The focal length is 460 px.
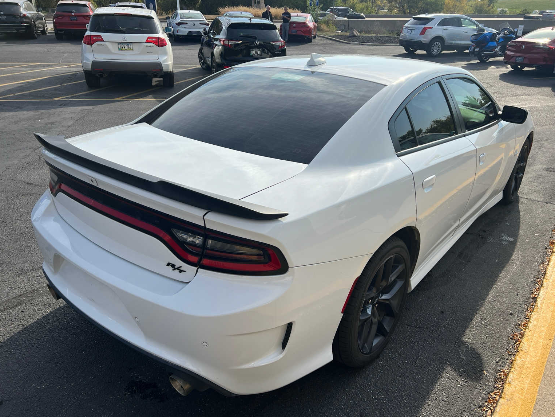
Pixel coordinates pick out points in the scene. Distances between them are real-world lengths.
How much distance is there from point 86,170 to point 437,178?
2033 millimetres

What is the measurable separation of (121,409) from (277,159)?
4.92 feet

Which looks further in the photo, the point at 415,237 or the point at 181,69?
the point at 181,69

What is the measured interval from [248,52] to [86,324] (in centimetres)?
958

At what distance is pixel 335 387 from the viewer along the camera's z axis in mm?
2548

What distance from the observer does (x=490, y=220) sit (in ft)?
15.4

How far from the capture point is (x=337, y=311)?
221 cm

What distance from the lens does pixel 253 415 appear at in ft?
7.71

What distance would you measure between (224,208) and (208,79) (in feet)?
6.96

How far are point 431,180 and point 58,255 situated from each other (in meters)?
2.16

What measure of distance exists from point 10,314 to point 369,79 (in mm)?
2802

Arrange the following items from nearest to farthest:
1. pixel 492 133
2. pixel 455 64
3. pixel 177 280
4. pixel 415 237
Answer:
pixel 177 280
pixel 415 237
pixel 492 133
pixel 455 64

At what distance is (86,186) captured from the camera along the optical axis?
2311mm

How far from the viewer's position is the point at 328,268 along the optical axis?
2.07 metres

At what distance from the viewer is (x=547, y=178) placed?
5870mm

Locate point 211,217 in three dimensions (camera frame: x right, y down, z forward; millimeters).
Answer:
(-266, 37, 1862)

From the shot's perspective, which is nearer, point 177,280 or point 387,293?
point 177,280

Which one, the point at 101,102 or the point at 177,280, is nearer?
the point at 177,280

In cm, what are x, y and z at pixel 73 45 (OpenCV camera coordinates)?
(-862, -689, 1947)

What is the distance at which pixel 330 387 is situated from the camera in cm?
254

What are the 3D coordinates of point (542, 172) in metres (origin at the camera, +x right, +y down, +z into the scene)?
(3.52, -0.48, 6.09)

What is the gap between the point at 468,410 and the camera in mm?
2426

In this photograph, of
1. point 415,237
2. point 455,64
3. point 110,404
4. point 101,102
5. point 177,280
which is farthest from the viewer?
point 455,64
